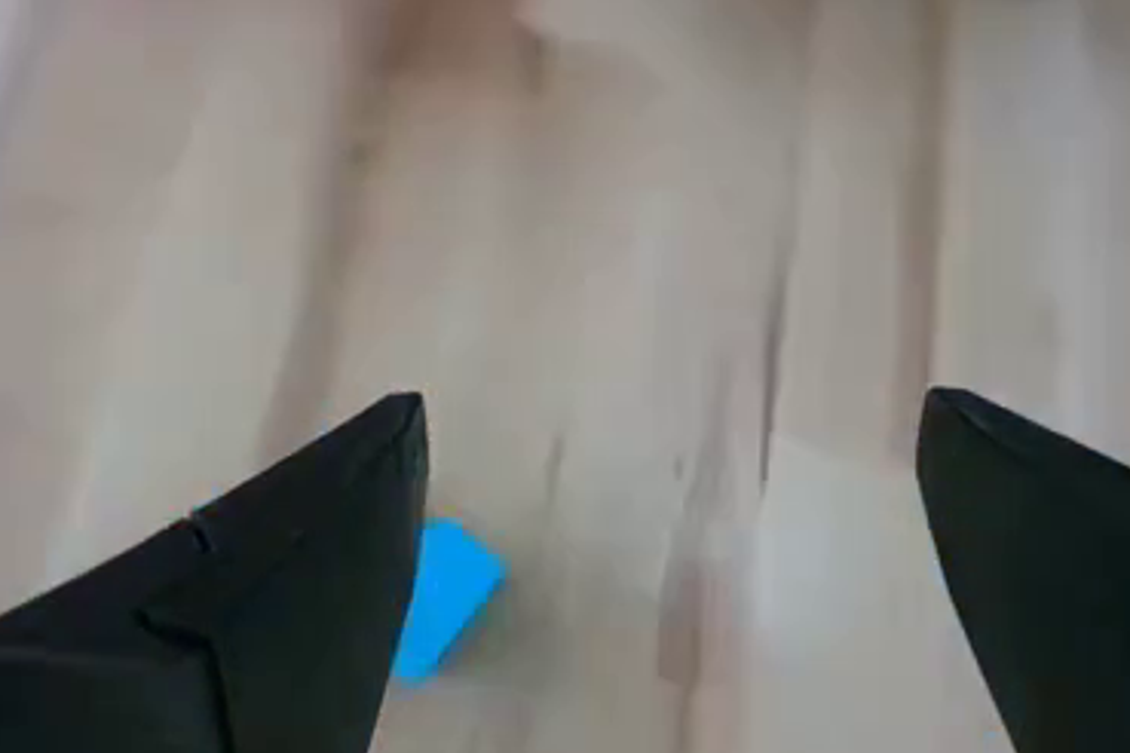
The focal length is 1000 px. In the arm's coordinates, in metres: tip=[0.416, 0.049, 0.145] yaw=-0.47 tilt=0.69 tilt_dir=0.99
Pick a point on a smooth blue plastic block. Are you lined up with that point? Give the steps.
Smooth blue plastic block: pixel (442, 595)
Spot straight below the gripper: (584, 531)
Gap right in the image: about -0.034 m
Gap up in the image: about -0.016 m
Image right, in the arm's axes = (cos(yaw), sin(yaw)) = (cos(-0.47), sin(-0.47)) = (0.892, -0.453)
Image up, in the arm's axes = (-sin(yaw), cos(yaw)) = (0.453, 0.892)
Move = gap right * image right + gap up * image up = -0.034 * (0.892, -0.453) + (-0.016) * (0.453, 0.892) = (-0.038, 0.001) m
Goal = tip + move = (0.416, 0.049) + (-0.038, 0.001) = (0.378, 0.050) m
Distance to move = sqrt((-0.038)^2 + 0.001^2) = 0.038 m
Lined up (within 0.02 m)? 0.038 >= 0.02, so no
